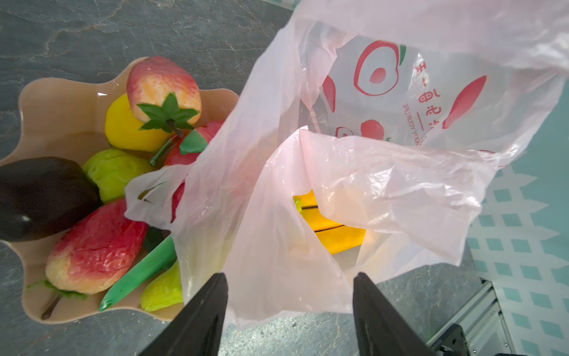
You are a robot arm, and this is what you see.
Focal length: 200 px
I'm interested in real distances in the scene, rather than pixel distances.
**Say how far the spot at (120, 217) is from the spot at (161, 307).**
8.2 cm

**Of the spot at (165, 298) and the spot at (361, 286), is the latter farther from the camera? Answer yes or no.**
no

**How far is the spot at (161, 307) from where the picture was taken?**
17.5 cm

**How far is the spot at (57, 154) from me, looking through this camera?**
19.3 cm

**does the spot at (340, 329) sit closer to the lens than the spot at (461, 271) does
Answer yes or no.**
yes

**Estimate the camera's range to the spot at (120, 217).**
17.0 cm

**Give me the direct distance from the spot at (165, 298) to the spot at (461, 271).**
66.6 cm

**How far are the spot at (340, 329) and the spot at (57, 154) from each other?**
42.2 cm

